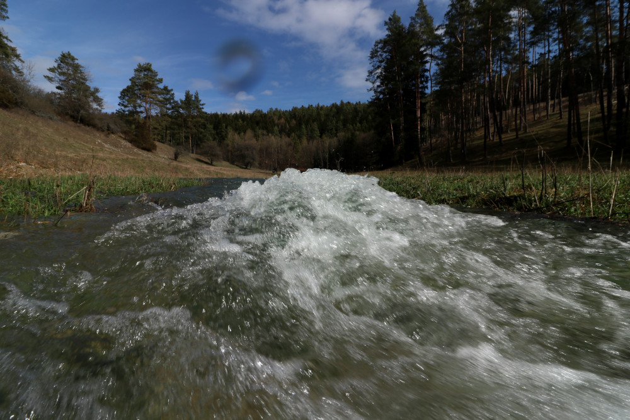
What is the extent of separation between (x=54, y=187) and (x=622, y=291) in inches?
459

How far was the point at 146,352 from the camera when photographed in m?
1.51

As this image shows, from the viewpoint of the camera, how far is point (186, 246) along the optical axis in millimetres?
3109

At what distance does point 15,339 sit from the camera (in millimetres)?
1599

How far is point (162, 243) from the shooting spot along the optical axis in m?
3.23

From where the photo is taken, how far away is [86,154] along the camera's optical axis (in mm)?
22484

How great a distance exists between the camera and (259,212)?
14.0 feet

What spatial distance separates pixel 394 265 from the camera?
9.04ft

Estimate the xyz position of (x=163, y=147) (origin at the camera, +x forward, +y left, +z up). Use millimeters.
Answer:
(51250, 29263, 12168)

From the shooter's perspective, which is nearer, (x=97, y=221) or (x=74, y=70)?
(x=97, y=221)

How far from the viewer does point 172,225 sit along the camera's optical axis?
404 cm

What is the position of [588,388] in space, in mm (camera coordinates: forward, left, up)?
(1317, -1356, -888)

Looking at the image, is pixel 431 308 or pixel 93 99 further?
pixel 93 99

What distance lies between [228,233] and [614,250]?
15.2ft

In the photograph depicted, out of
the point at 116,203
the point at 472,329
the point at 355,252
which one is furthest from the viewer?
the point at 116,203

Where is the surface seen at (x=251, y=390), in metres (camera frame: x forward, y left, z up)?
(1.30, 0.31, -0.89)

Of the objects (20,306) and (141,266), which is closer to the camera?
(20,306)

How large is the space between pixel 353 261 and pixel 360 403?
64.7 inches

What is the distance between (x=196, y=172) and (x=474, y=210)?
30.8 metres

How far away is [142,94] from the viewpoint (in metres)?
52.4

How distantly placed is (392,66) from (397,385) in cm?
3092

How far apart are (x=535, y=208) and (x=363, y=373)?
5406mm

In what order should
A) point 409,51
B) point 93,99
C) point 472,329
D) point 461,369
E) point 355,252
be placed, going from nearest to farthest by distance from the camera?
1. point 461,369
2. point 472,329
3. point 355,252
4. point 409,51
5. point 93,99
